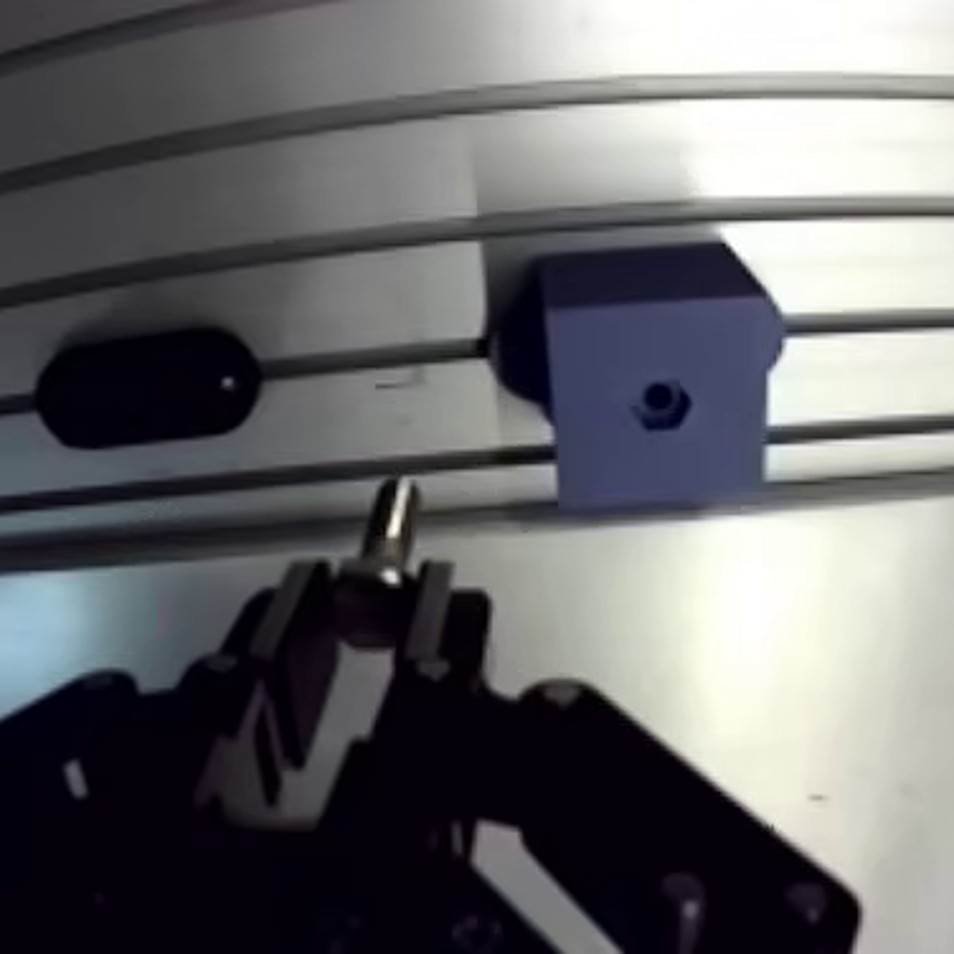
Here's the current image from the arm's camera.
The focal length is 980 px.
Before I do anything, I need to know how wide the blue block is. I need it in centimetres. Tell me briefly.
Approximately 7.4 centimeters.
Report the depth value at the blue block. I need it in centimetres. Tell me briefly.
It's 31.3 centimeters away.
